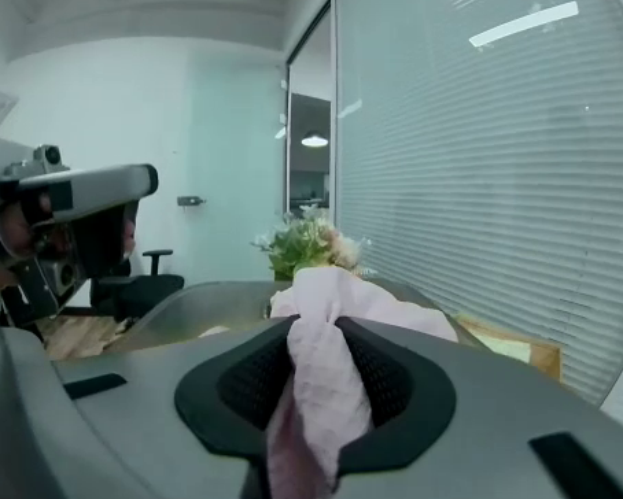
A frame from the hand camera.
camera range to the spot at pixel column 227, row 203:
172 centimeters
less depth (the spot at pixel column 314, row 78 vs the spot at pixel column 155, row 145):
the spot at pixel column 155, row 145
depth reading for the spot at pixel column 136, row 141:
129 centimeters
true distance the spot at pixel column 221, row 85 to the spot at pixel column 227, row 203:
106 centimeters
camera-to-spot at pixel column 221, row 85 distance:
137 centimeters
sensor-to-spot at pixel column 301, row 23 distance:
106 centimeters
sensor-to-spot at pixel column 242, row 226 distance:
183 centimeters
